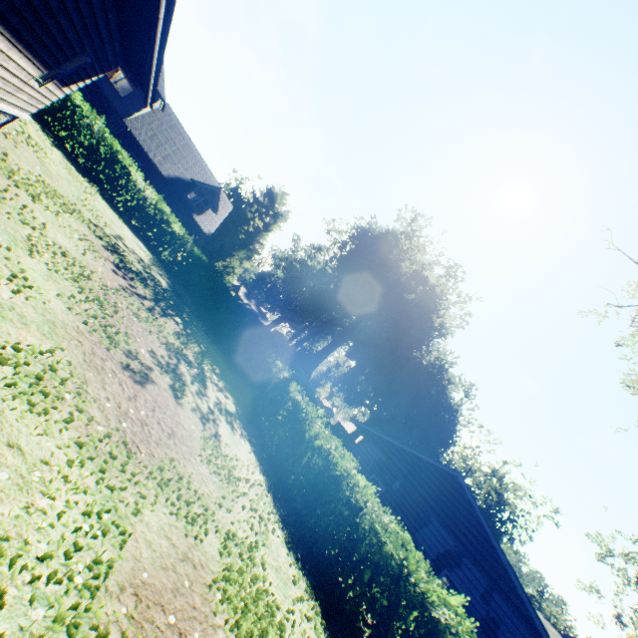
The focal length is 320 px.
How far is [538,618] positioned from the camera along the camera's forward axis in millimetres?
10656

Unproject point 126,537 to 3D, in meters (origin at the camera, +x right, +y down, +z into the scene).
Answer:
(-2.25, 2.55, 3.72)

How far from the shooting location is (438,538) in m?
13.9

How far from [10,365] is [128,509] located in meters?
2.35

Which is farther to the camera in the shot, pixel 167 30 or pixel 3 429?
pixel 167 30

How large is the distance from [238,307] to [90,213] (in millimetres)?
9703

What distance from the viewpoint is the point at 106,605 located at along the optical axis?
295 cm

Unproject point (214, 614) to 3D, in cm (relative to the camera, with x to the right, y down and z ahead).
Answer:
(-131, 371, 401)

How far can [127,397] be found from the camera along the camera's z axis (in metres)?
5.85

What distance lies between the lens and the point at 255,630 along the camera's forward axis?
442cm

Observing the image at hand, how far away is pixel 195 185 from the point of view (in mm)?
29859

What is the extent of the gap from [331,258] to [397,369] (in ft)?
68.6

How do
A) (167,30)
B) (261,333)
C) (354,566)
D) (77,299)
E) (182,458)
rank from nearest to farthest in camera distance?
(167,30) → (182,458) → (77,299) → (354,566) → (261,333)

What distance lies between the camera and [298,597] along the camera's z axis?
242 inches

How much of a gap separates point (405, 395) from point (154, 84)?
165ft

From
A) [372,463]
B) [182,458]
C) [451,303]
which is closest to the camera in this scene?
[182,458]

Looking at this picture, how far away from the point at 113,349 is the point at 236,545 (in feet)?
14.6

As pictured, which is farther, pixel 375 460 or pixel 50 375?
pixel 375 460

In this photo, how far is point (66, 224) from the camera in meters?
9.23

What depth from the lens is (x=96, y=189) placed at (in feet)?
52.0

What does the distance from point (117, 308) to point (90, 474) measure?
17.3ft

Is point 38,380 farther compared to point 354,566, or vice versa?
point 354,566

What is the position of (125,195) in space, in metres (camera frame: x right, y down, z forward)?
(-11.32, -7.19, 18.62)
